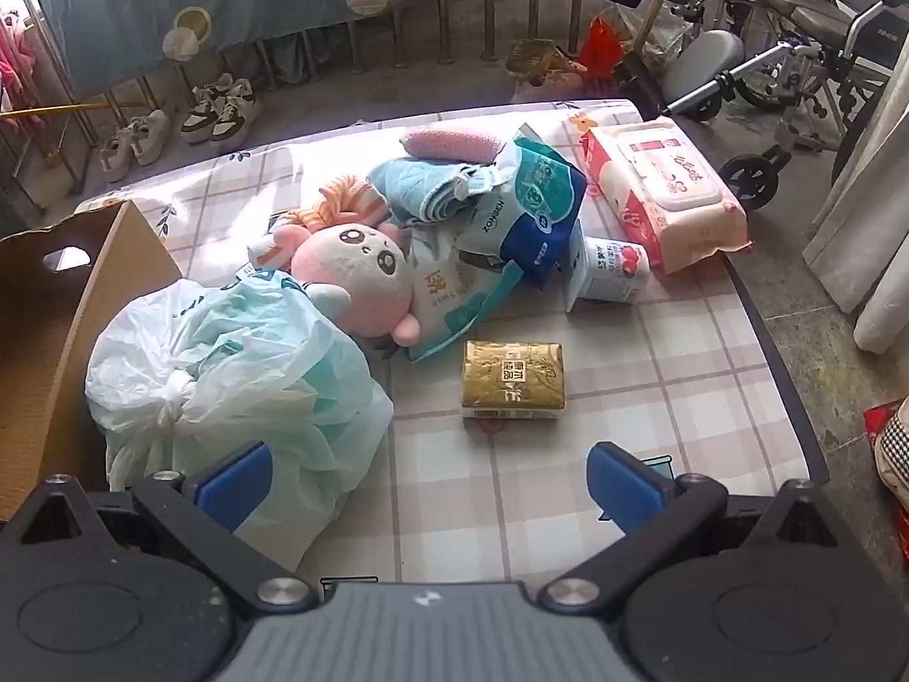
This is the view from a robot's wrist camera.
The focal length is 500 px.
(1) If you pan a magnifier upward starting at the photo's bottom edge, which of the gold tissue pack or the pink plush toy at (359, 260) does it pass over first?
Solution: The gold tissue pack
(2) Rotating the picture 90 degrees counterclockwise, which would sit farther right, the pink plush toy or the gold tissue pack?
Solution: The gold tissue pack
(3) Using column numbers that increase to the right, is the column of the gold tissue pack the bigger number compared with the pink plush toy?
Solution: Yes
